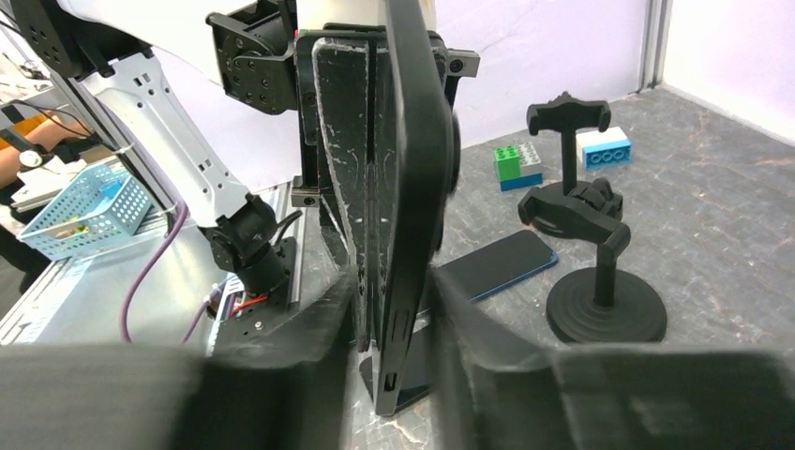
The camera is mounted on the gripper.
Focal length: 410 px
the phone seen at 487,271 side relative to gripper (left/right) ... right
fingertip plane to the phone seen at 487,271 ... 19.5 centimeters
